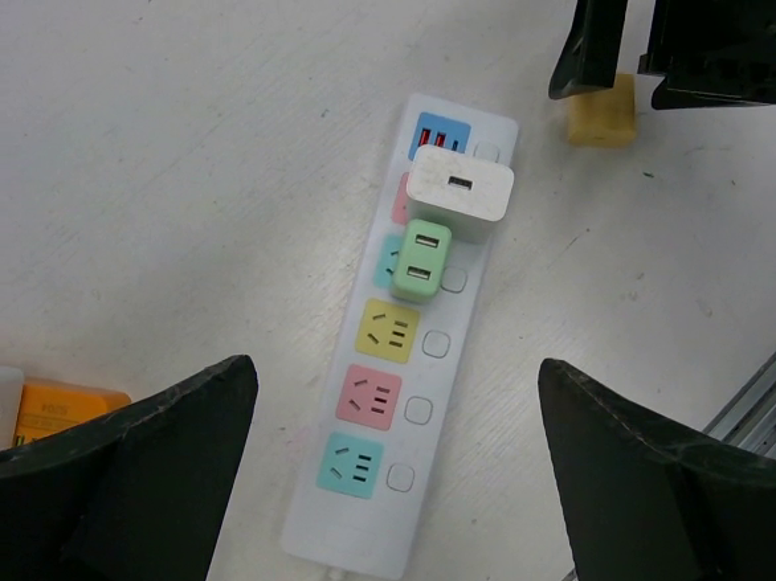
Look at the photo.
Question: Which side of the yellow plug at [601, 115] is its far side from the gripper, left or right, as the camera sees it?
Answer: right

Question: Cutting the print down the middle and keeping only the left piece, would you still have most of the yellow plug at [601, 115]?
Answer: no

